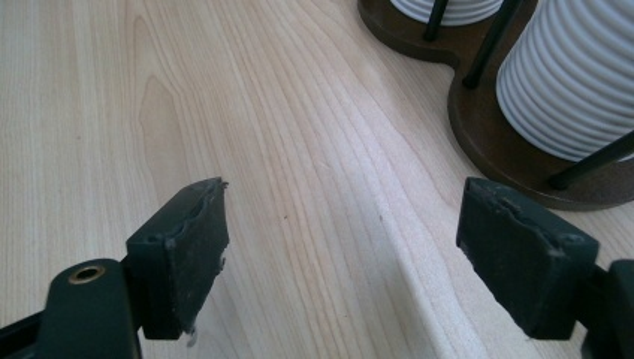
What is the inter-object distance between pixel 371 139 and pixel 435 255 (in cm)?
6.7

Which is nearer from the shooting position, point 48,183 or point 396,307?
point 396,307

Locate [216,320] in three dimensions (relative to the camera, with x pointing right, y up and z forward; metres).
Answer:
(-0.045, -0.064, 0.147)

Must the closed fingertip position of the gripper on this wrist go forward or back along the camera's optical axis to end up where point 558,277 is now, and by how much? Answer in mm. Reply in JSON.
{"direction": "back", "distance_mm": 49}

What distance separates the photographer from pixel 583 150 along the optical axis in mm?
140

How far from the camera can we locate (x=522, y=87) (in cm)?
14.5

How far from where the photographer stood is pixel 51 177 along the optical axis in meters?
0.185

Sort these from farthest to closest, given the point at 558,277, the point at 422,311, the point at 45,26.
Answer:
the point at 45,26 → the point at 422,311 → the point at 558,277

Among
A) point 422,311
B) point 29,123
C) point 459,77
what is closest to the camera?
point 422,311

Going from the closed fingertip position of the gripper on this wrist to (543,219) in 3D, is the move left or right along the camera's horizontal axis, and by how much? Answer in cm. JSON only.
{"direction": "right", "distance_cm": 4.0}

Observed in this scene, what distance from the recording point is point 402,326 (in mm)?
139

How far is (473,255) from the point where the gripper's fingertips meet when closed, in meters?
0.044

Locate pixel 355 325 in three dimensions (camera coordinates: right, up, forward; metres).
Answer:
(0.017, -0.064, 0.141)

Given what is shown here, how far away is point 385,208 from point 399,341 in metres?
0.059

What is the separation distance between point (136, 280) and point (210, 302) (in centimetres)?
9.3

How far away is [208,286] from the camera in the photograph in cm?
8.3

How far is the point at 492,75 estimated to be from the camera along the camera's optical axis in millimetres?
171

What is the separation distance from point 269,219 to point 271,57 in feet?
0.346

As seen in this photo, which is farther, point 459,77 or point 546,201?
point 459,77

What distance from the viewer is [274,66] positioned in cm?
20.2

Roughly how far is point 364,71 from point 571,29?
0.334ft

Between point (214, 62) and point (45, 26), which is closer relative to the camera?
point (214, 62)

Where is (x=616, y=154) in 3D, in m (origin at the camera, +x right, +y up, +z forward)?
(0.104, 0.008, 0.112)

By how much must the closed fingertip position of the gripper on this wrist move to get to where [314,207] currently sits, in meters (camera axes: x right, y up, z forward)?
(-0.010, -0.007, 0.051)

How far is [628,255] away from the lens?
0.469 feet

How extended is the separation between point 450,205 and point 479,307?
47 millimetres

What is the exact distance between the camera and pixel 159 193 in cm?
17.4
